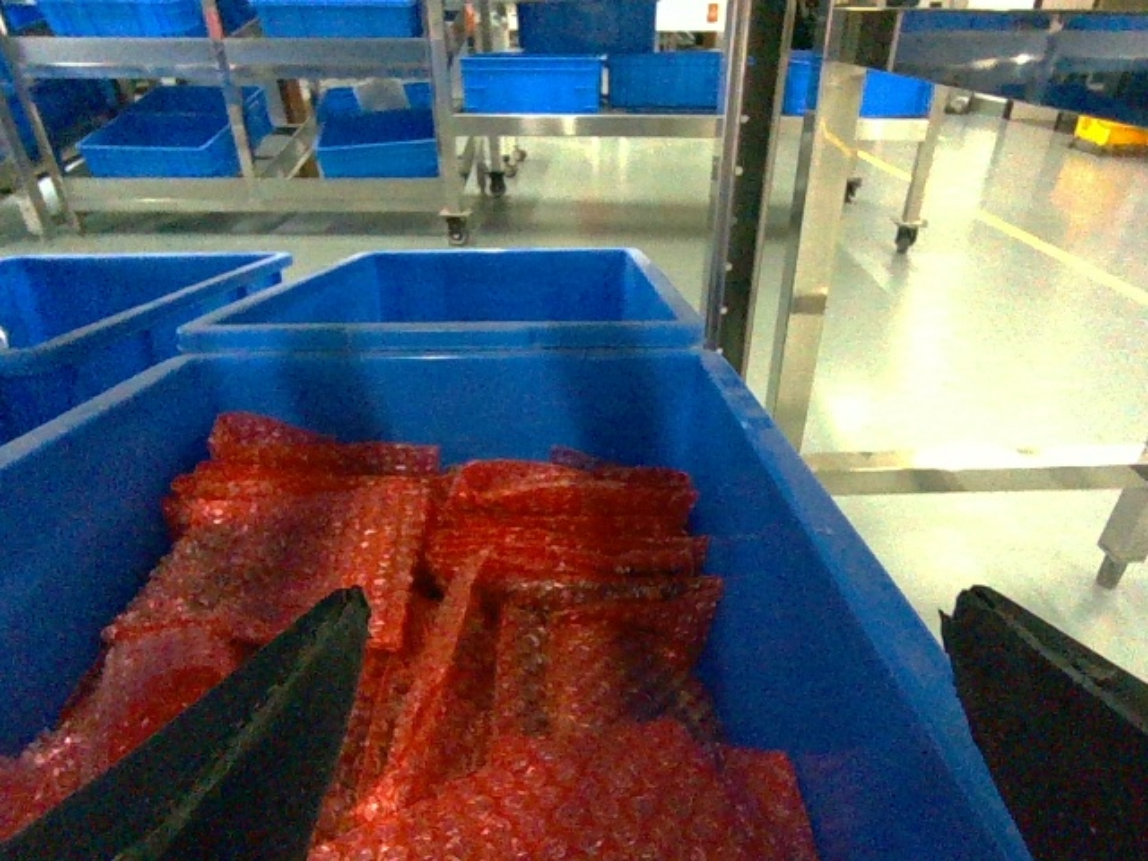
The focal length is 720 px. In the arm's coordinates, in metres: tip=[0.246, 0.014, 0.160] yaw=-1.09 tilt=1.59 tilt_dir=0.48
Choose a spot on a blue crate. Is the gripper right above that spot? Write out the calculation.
Blue crate: pixel (817, 592)
Spot straight below the gripper: below the image
Error right in the image ≈ 0.063 m
Error up in the image ≈ 0.104 m
Image right, in the arm's axes = (cos(yaw), sin(yaw)) = (cos(-1.09), sin(-1.09)) = (0.462, -0.887)
Image up, in the arm's axes = (-sin(yaw), cos(yaw)) = (0.887, 0.462)
Move = error right × image right + error up × image up = 0.063 × (0.462, -0.887) + 0.104 × (0.887, 0.462) = (0.121, -0.008) m
Goal = tip + move = (0.246, 0.014) + (0.121, -0.008) = (0.367, 0.006) m
Distance to move = √(0.121² + (-0.008)²) = 0.121 m
Lined up (within 0.02 m)? 0.121 ≥ 0.02, so no
